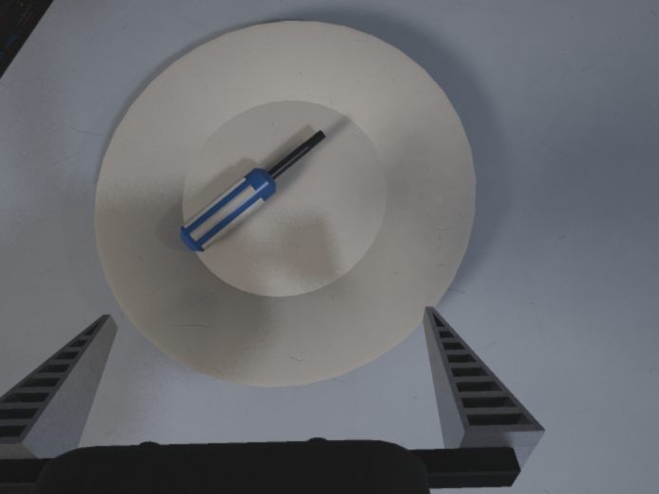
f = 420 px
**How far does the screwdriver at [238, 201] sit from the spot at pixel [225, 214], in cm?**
0.9 cm

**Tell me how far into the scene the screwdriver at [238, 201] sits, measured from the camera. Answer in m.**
Looks like 0.195 m.

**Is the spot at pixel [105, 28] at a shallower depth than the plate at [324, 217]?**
No

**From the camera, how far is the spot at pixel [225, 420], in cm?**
It's about 19.3 cm away.

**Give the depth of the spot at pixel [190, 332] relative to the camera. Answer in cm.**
It's about 19.1 cm away.

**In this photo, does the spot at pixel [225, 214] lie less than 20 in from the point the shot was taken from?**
Yes

